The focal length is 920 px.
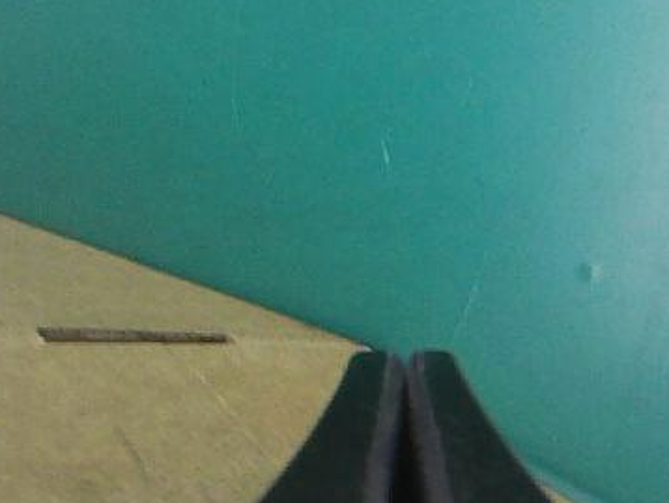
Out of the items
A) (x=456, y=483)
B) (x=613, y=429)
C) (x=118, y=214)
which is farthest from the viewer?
(x=118, y=214)

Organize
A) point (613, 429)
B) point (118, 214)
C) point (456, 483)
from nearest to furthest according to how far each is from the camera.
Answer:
point (456, 483) < point (613, 429) < point (118, 214)

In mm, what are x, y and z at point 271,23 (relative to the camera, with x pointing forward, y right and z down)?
(328, -23, -82)

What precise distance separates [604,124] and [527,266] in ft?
0.154

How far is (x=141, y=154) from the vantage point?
14.00 inches

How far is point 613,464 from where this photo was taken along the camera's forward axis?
25.4cm

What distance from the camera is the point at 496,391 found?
0.899 ft

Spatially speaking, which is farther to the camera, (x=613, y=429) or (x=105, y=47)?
(x=105, y=47)

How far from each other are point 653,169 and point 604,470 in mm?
84

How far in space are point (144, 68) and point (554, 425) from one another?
20.4 centimetres

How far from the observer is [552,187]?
267 mm

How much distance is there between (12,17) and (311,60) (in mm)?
156

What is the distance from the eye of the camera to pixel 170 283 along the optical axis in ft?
1.089

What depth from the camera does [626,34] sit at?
25.7 cm

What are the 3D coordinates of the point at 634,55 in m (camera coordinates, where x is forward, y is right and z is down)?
(0.255, 0.085, -0.056)

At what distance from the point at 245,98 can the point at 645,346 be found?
16.4 cm

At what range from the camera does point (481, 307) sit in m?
0.278

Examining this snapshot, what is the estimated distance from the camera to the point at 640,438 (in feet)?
0.822

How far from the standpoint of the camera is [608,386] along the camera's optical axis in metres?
0.256

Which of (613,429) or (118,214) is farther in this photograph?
(118,214)

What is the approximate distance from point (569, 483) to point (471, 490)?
0.615 ft

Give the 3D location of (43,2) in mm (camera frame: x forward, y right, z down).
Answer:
(390, -121, -104)

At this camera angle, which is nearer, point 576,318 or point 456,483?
point 456,483
